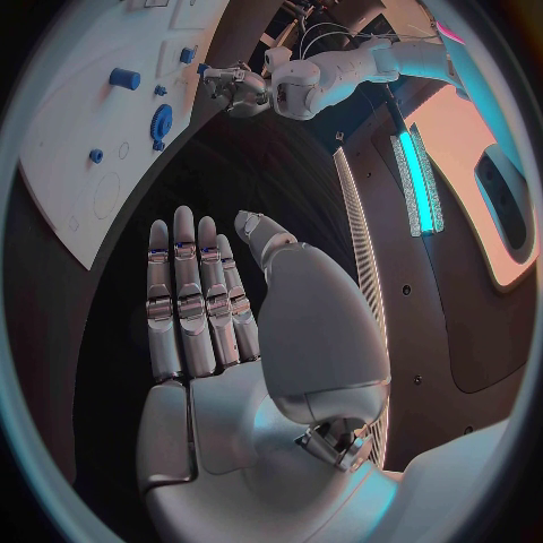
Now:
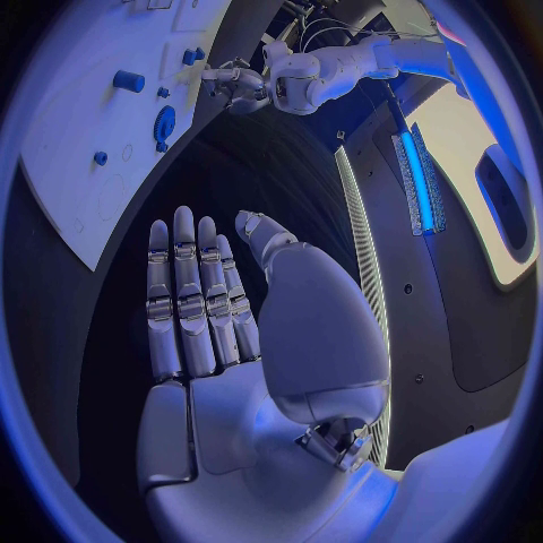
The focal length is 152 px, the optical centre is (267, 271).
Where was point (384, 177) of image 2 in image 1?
[382, 178]
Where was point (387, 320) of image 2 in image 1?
[385, 321]
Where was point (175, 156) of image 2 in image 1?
[172, 155]
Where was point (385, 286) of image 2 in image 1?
[383, 287]
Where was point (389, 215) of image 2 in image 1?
[388, 216]
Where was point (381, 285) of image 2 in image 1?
[380, 286]
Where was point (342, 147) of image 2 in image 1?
[340, 148]
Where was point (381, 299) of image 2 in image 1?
[379, 300]
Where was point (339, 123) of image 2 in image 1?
[338, 125]
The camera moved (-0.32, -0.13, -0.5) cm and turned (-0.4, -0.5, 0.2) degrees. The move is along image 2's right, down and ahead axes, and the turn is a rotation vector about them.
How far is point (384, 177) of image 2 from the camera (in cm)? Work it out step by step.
Same point in image 1: (382, 178)
Lens distortion: too large to triangulate
Depth: about 152.1 cm
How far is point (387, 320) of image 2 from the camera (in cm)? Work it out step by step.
Same point in image 1: (385, 321)
Lens distortion: too large to triangulate
Depth: about 123.3 cm
